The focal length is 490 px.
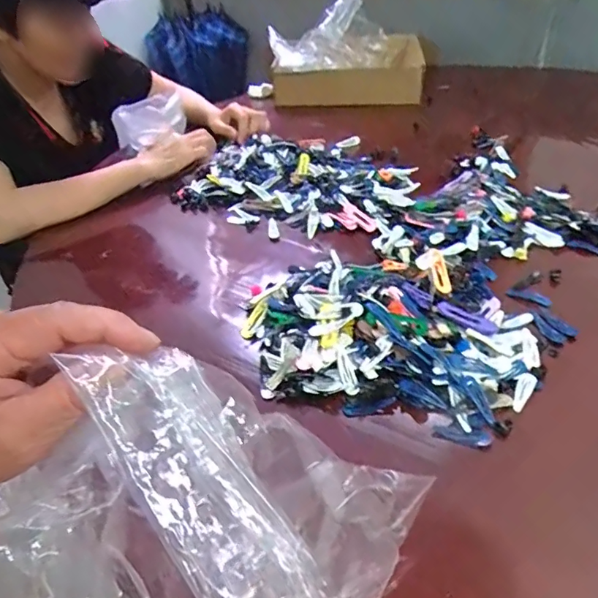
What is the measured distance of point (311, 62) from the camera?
1118 mm

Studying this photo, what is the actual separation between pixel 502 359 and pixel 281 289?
23.6 cm

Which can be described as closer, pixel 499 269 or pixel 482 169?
pixel 499 269

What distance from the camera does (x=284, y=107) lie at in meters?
1.125

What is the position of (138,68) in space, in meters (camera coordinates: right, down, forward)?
(-0.340, -0.489, 1.036)

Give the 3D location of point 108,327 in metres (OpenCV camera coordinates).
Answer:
(-0.082, 0.012, 0.209)

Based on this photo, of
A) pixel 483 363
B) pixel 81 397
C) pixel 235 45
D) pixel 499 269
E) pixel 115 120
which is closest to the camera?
pixel 81 397

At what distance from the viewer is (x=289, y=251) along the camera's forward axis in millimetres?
668

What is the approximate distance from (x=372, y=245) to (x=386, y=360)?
0.762 ft

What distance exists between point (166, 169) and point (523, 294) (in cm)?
59.6

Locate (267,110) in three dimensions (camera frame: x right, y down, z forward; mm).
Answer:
(-73, -445, 1156)

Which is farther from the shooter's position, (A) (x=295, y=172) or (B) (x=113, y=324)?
(A) (x=295, y=172)

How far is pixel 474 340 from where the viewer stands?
0.463 meters

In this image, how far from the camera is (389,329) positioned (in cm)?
45.9

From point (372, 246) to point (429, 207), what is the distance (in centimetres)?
10.9

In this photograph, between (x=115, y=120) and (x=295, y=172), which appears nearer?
(x=295, y=172)

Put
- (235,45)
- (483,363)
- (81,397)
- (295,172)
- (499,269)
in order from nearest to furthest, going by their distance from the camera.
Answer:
1. (81,397)
2. (483,363)
3. (499,269)
4. (295,172)
5. (235,45)

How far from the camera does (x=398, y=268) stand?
1.805ft

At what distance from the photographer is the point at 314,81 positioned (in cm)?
113.3

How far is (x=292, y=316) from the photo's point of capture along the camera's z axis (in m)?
0.503

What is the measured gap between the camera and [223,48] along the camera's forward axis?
1738mm

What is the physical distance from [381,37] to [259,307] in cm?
98.4

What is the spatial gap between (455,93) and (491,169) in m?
0.382
